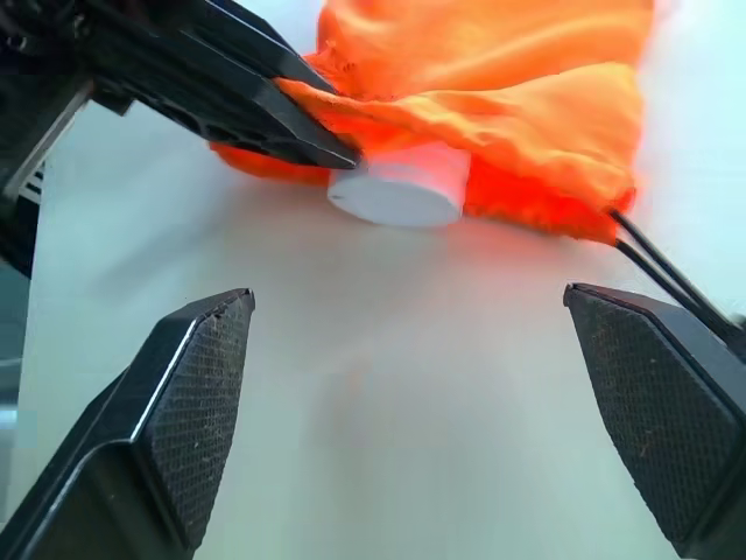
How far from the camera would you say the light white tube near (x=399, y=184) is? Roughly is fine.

About 14 cm from the camera.

